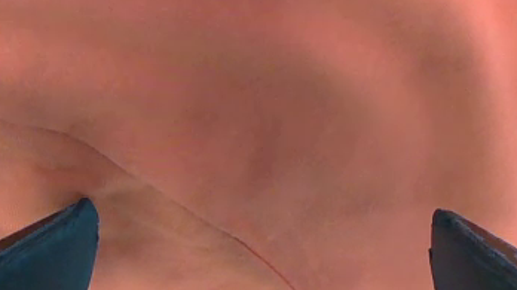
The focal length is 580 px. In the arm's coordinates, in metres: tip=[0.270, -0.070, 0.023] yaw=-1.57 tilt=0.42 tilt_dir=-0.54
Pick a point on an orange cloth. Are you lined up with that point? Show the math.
Orange cloth: at (278, 24)
Where the gripper would land: (251, 187)
Offset right in the picture ~ 0.007 m
Offset up in the picture ~ 0.046 m
Picture right, in the arm's axes = (cos(yaw), sin(yaw)) = (cos(-1.57), sin(-1.57)) = (0.001, -1.000)
Picture up, in the arm's axes = (-sin(yaw), cos(yaw)) = (1.000, 0.001)
Move = offset right * picture right + offset up * picture up = 0.007 * (0.001, -1.000) + 0.046 * (1.000, 0.001) = (0.046, -0.007) m
New position = tip + move = (0.270, -0.070) + (0.046, -0.007) = (0.316, -0.077) m
Distance to move = sqrt(0.046**2 + (-0.007)**2) = 0.047 m
Lined up (within 0.02 m)? 0.047 >= 0.02, so no
